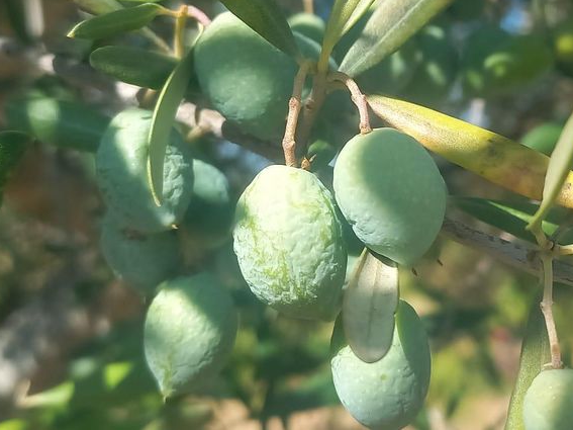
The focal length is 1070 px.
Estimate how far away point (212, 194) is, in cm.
21.4
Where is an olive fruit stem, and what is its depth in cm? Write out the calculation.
Location: (548, 314)
Endpoints: (544, 254), (556, 368)
Size in the image = sqrt((556 - 544)**2 + (368 - 254)**2) = 115 px
Physical size ~ 1.9 cm
Depth = focal length * physical size / size in the image = 1070 * 1.9 / 115 = 17.7 cm
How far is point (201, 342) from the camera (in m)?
0.199
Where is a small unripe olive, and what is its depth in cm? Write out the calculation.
Location: (290, 243)
Endpoints: (271, 165), (313, 319)
Size in the image = sqrt((313 - 271)**2 + (319 - 165)**2) = 160 px
Physical size ~ 2.5 cm
Depth = focal length * physical size / size in the image = 1070 * 2.5 / 160 = 16.7 cm
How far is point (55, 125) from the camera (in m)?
0.229
